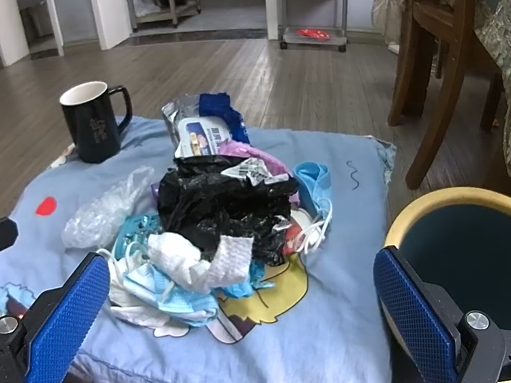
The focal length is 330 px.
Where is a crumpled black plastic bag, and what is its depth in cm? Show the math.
Position in the image: (221, 204)
Edge pixels: (157, 193), (287, 221)
Apparent span = sqrt((287 - 157)^2 + (221 - 193)^2) = 133 px
True span: about 13.0 cm
Distance from the camera = focal length * true span / apparent span = 330 * 13.0 / 133 = 32.3 cm
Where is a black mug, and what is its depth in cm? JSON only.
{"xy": [95, 125], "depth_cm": 46.7}
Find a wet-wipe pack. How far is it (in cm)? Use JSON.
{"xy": [202, 134], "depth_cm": 39.9}
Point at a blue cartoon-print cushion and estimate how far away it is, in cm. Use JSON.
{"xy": [285, 348], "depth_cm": 25.4}
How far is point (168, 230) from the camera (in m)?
0.31
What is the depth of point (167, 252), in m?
0.28
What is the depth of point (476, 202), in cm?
33.4
